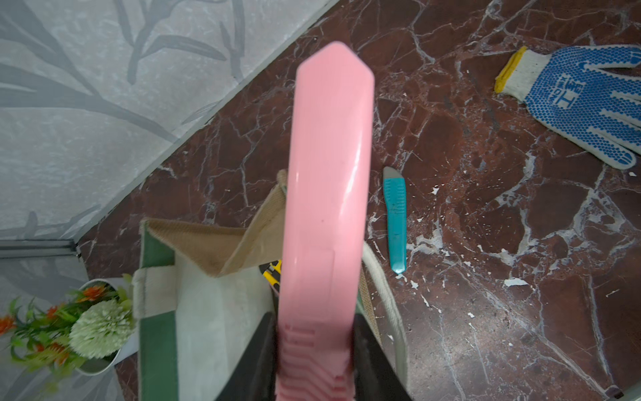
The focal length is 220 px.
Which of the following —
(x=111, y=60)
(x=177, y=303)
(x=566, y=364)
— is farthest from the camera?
(x=111, y=60)

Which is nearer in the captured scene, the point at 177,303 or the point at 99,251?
the point at 177,303

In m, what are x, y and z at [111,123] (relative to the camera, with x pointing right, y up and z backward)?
(-0.393, 0.133, -0.423)

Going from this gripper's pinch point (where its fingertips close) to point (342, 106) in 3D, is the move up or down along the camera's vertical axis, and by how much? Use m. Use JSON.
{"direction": "up", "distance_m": 0.077}

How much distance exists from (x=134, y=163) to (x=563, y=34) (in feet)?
2.743

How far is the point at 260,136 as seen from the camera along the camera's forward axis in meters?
0.456

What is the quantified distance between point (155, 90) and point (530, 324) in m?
0.705

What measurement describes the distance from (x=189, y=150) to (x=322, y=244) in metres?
0.523

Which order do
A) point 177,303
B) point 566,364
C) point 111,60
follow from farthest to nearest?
point 111,60
point 566,364
point 177,303

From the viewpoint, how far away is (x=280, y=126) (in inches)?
17.63

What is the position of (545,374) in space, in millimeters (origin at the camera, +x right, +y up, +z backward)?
(297, -215, -293)

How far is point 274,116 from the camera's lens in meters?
0.455

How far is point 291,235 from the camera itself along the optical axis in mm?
76

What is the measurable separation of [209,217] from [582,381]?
24.11 inches

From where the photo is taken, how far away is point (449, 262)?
339 mm

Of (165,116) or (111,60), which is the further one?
(165,116)

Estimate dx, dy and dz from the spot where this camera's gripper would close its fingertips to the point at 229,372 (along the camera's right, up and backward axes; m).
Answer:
(-0.099, -0.128, -0.152)

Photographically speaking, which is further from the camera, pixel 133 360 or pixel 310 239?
pixel 133 360

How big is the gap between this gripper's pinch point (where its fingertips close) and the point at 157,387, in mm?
190

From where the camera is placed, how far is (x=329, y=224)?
0.242ft

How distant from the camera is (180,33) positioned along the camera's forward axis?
0.380 meters

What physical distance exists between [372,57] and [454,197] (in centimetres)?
27.8

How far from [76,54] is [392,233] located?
1.747 feet

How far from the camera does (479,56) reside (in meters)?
0.373

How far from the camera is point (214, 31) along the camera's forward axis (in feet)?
1.333

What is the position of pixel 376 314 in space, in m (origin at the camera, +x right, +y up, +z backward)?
(0.090, -0.169, -0.352)

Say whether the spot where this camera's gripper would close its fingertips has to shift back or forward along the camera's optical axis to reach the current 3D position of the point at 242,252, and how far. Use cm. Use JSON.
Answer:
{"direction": "forward", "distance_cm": 9.2}
